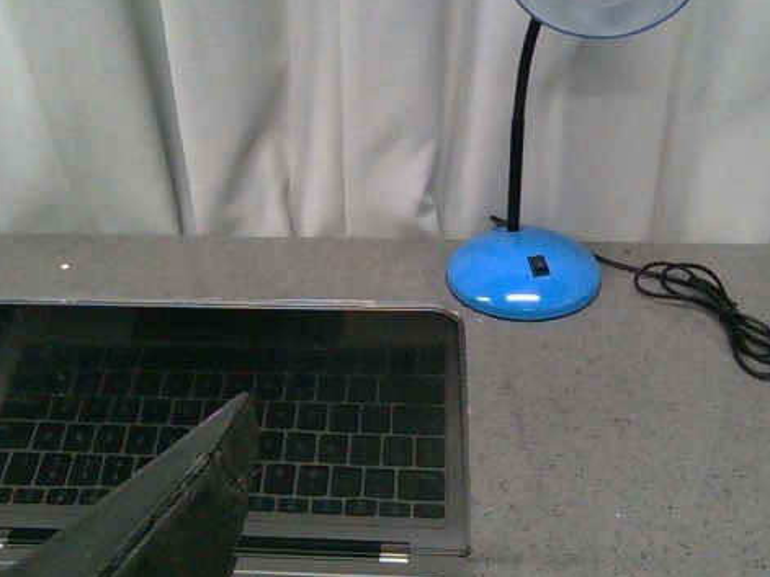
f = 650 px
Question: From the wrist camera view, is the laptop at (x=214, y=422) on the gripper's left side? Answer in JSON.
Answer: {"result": true}

